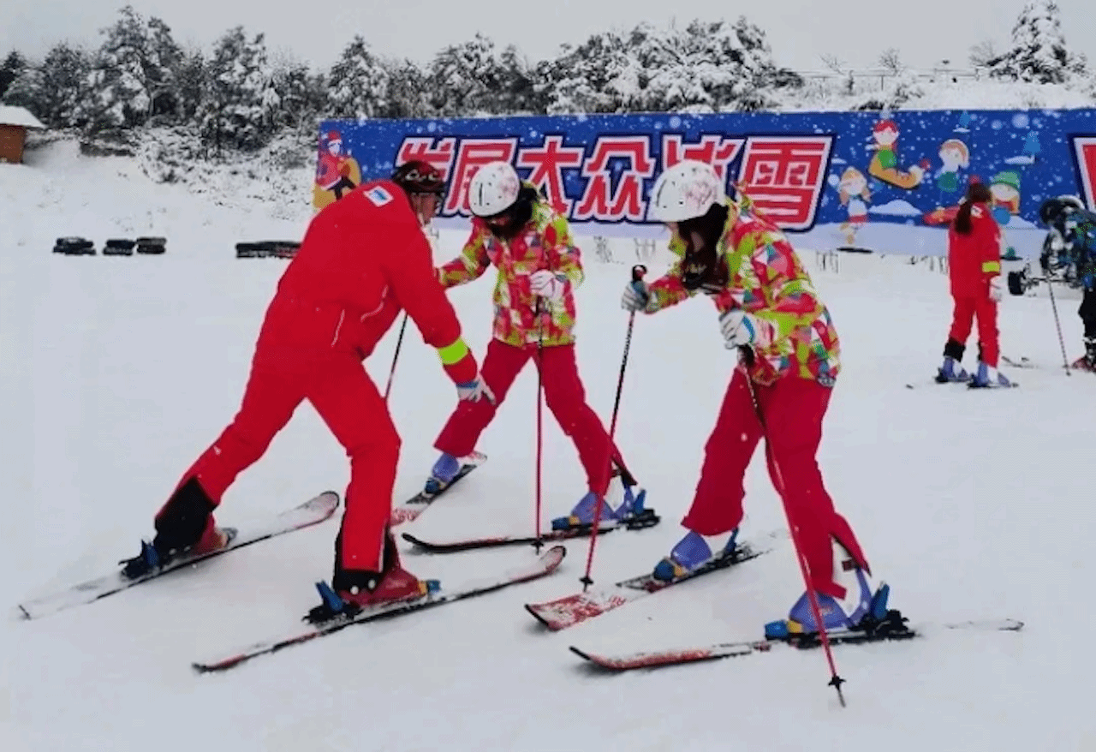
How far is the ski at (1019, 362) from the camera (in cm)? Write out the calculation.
Endpoints: (1001, 356), (1036, 366)
Actual span ≈ 33.0 cm
Apparent span = √((1036 - 1001)² + (366 - 356)²) = 36 px
Focal length ≈ 940 px
Depth = focal length · actual span / apparent span = 940 · 33.0 / 36 = 861.7 cm
